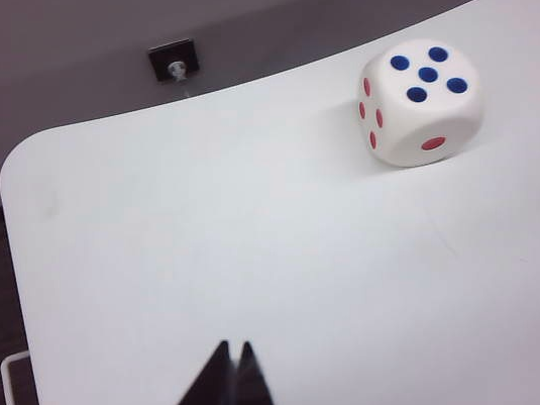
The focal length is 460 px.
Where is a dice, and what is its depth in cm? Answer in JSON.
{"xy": [421, 99], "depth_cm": 35.9}
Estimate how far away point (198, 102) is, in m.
0.46
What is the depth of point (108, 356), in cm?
35.4
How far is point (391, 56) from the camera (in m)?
0.38
